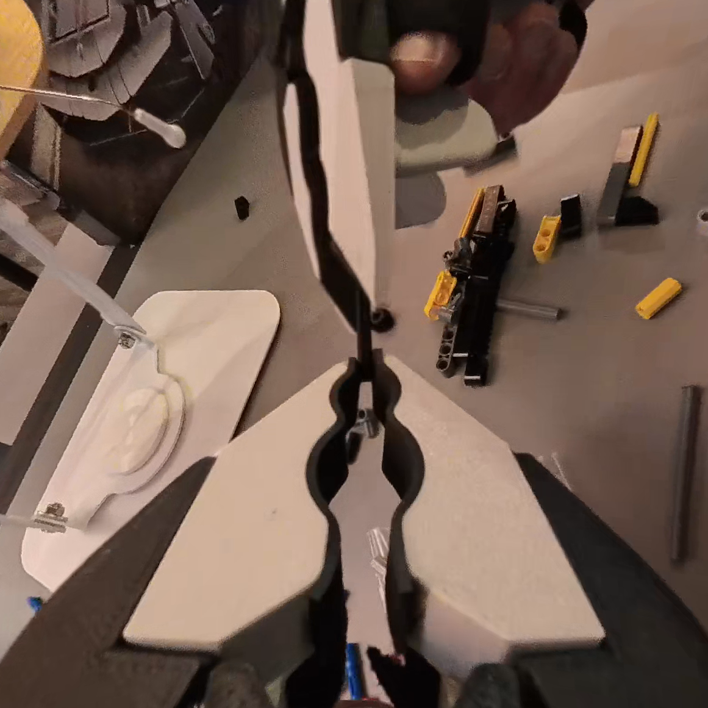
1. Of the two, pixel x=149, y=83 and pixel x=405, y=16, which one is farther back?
pixel x=149, y=83
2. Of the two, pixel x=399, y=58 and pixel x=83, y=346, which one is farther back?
pixel x=83, y=346
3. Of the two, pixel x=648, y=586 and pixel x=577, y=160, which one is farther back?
pixel x=577, y=160
